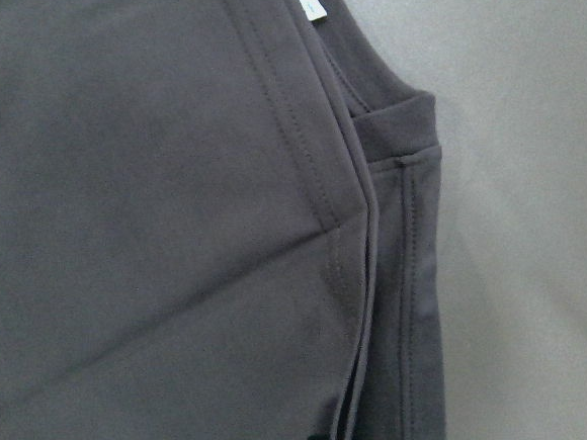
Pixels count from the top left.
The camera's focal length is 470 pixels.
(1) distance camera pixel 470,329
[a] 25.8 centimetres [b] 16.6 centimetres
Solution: [b] 16.6 centimetres
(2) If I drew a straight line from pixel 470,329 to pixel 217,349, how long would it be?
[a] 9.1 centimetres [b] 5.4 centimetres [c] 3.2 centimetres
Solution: [a] 9.1 centimetres
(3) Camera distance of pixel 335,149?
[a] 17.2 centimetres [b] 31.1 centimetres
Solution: [a] 17.2 centimetres
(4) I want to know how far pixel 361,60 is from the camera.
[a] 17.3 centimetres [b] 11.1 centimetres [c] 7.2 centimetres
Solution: [a] 17.3 centimetres
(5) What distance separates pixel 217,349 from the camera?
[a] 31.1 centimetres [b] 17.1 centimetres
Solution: [b] 17.1 centimetres
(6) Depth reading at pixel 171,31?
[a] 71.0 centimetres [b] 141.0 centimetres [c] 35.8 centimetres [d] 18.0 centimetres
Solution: [d] 18.0 centimetres
